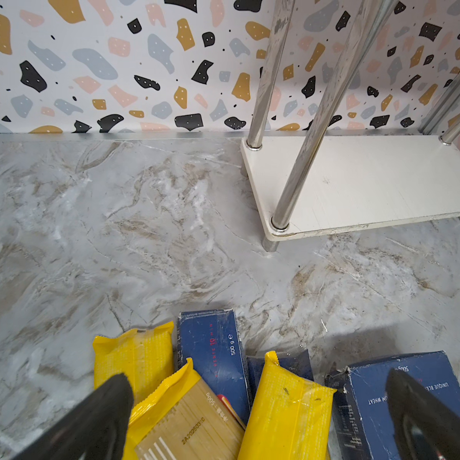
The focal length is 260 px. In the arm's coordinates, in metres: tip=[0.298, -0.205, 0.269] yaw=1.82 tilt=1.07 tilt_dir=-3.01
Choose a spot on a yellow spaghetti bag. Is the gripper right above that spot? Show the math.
Yellow spaghetti bag: pixel (286, 433)
Where the gripper would land: (217, 411)
Offset right in the image ≈ 0.069 m
Offset up in the image ≈ -0.018 m
Image right, in the arm's axes = (cos(yaw), sin(yaw)) = (cos(1.82), sin(1.82)) = (-0.247, 0.969)
Image up, in the arm's axes = (-sin(yaw), cos(yaw)) = (-0.969, -0.247)
Move = offset right × image right + offset up × image up = 0.069 × (-0.247, 0.969) + (-0.018) × (-0.969, -0.247) = (0.000, 0.071) m
New position = tip + move = (0.298, -0.205) + (0.000, 0.071) = (0.298, -0.134) m
Length of the move = √(0.000² + 0.071²) = 0.071 m
Lined up (within 0.02 m)? 0.071 ≥ 0.02, so no
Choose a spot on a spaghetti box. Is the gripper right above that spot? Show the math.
Spaghetti box: pixel (365, 430)
Where the gripper would land: (217, 411)
Offset right in the image ≈ 0.151 m
Offset up in the image ≈ -0.017 m
Image right, in the arm's axes = (cos(yaw), sin(yaw)) = (cos(1.82), sin(1.82)) = (-0.247, 0.969)
Image up, in the arm's axes = (-sin(yaw), cos(yaw)) = (-0.969, -0.247)
Move = offset right × image right + offset up × image up = 0.151 × (-0.247, 0.969) + (-0.017) × (-0.969, -0.247) = (-0.021, 0.151) m
New position = tip + move = (0.298, -0.205) + (-0.021, 0.151) = (0.277, -0.054) m
Length of the move = √((-0.021)² + 0.151²) = 0.152 m
Lined up (within 0.02 m)? 0.152 ≥ 0.02, so no
